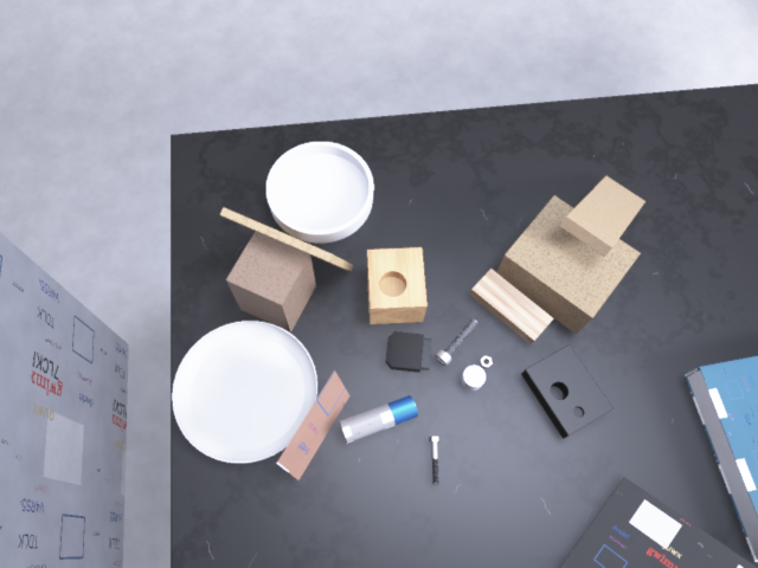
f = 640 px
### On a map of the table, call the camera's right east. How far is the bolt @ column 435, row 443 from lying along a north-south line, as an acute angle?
3°

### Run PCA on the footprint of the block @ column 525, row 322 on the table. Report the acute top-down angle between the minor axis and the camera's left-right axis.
50°

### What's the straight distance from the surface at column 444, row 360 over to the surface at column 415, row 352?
0.029 m

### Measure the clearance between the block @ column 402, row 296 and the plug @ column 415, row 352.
0.012 m

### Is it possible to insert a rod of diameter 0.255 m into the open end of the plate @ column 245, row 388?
No

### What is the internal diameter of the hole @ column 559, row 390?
0.017 m

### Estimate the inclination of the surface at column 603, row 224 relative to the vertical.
57°

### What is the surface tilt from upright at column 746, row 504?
2°

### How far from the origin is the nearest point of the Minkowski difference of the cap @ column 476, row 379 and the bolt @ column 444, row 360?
0.016 m

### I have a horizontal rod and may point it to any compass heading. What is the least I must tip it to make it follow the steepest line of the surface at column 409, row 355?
0°

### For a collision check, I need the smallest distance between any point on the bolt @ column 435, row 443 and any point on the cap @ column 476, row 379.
0.054 m

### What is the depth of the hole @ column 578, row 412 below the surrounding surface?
0.005 m

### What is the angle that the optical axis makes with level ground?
67°

